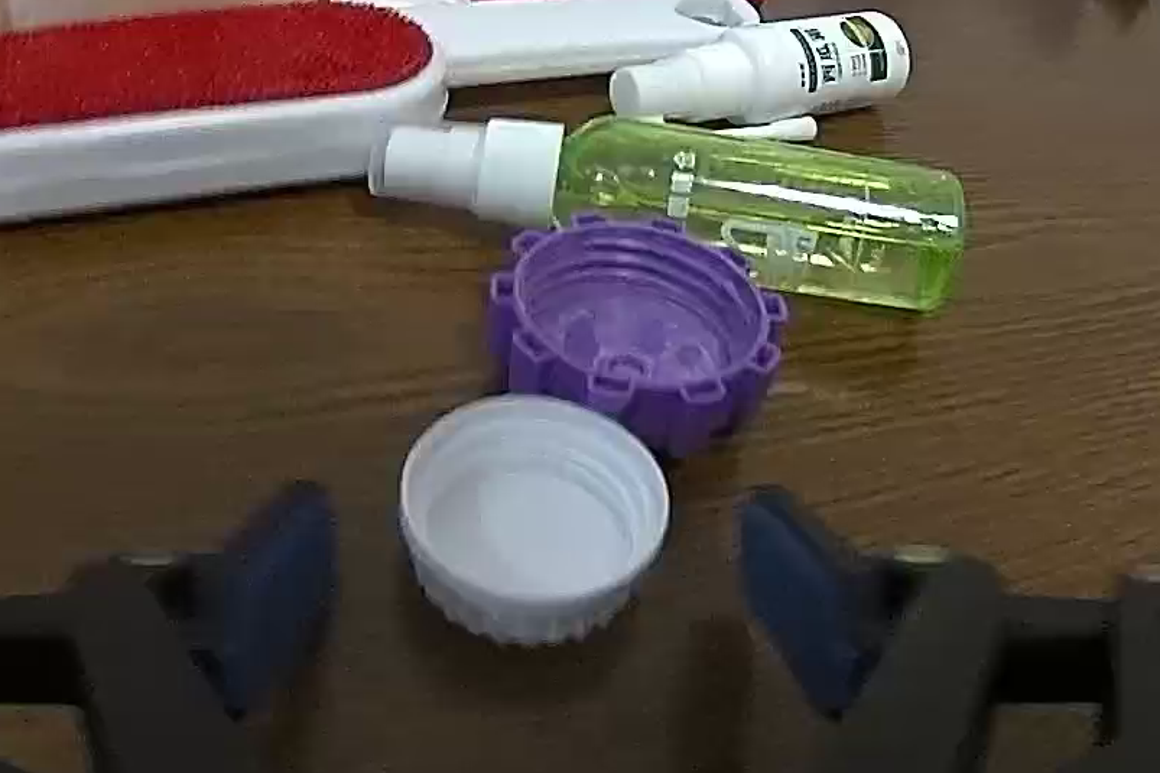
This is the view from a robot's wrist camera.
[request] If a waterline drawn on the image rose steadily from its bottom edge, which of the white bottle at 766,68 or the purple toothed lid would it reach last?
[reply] the white bottle
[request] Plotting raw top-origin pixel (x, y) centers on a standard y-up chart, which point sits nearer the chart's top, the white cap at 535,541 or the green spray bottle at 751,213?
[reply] the white cap
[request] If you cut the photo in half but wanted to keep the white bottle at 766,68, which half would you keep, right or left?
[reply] right
